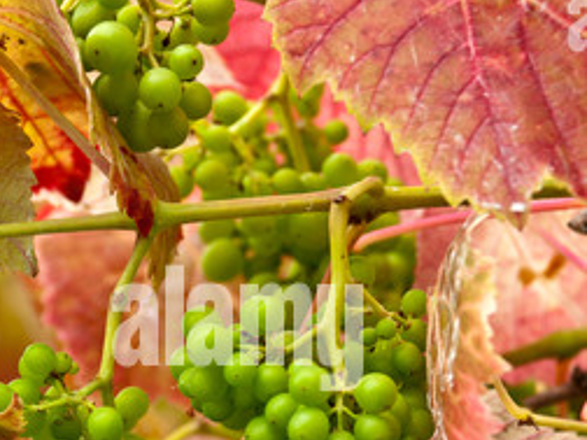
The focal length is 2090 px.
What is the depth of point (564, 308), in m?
0.785
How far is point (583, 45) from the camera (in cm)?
54.3
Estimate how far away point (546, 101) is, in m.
0.537
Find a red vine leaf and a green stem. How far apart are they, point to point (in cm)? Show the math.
Red vine leaf: pixel (467, 373), depth: about 54.1 cm
Green stem: pixel (119, 317), depth: about 58.6 cm
Offset in the image plane: about 9.4 cm
Depth offset = 58.6 - 54.1 = 4.5 cm
Distance = sqrt(offset in the image plane^2 + depth offset^2) = sqrt(9.4^2 + 4.5^2) = 10.4 cm
